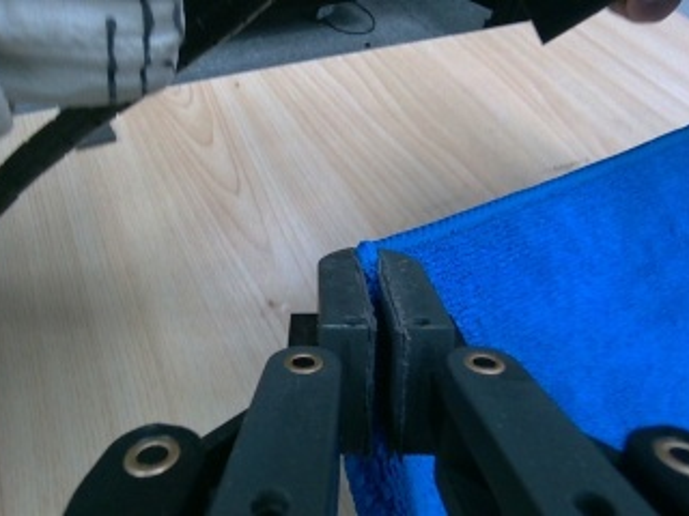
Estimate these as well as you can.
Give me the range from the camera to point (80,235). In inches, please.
8.1 inches
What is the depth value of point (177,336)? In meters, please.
0.185 meters
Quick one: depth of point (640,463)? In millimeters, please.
55 millimeters
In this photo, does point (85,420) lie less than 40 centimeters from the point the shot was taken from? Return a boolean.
true
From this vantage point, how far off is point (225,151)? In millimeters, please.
253 millimeters
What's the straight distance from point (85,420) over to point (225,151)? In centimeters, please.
15.0 centimeters
